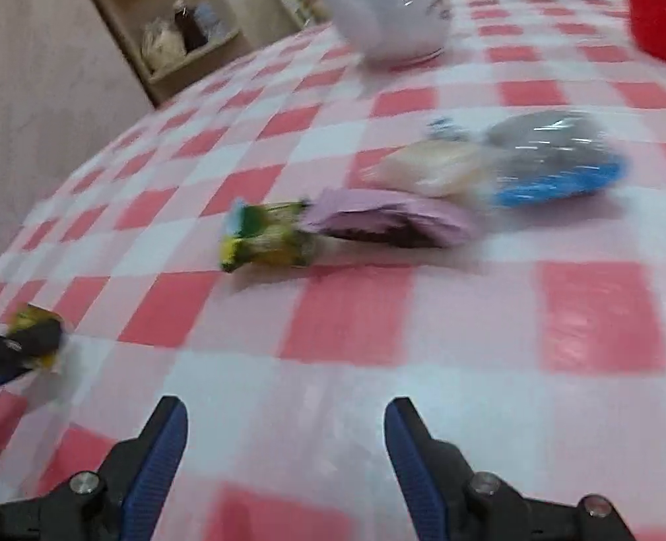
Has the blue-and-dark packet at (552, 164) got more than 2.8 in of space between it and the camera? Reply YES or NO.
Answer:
YES.
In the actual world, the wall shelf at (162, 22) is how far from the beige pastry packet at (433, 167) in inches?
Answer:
About 40.7 in.
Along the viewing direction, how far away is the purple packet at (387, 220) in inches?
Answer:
Approximately 7.0 in.
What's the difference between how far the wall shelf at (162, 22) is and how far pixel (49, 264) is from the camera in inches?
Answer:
About 20.5 in.
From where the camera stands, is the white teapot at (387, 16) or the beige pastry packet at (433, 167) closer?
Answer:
The beige pastry packet is nearer the lens.
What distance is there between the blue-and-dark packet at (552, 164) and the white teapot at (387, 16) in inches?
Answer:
Looks like 10.5 in.
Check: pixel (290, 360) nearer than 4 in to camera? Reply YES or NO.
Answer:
NO.
